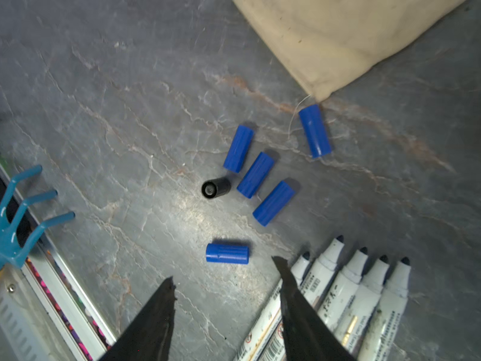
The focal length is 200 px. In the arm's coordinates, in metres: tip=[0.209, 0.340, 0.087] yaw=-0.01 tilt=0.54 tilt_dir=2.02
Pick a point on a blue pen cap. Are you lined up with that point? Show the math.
Blue pen cap: pixel (282, 193)
Where the gripper would land: (248, 240)
Offset right in the picture ≈ 0.027 m
Offset up in the picture ≈ 0.037 m
Picture right, in the arm's axes = (cos(yaw), sin(yaw)) = (cos(-0.01), sin(-0.01)) = (1.000, -0.010)
Picture up, in the arm's axes = (-sin(yaw), cos(yaw)) = (0.010, 1.000)
Move = offset right · picture right + offset up · picture up = 0.027 · (1.000, -0.010) + 0.037 · (0.010, 1.000) = (0.027, 0.037) m
Goal = tip + move = (0.209, 0.340) + (0.027, 0.037) = (0.236, 0.377) m
Distance to move = √(0.027² + 0.037²) = 0.046 m
Lined up (within 0.02 m)? 0.046 ≥ 0.02, so no
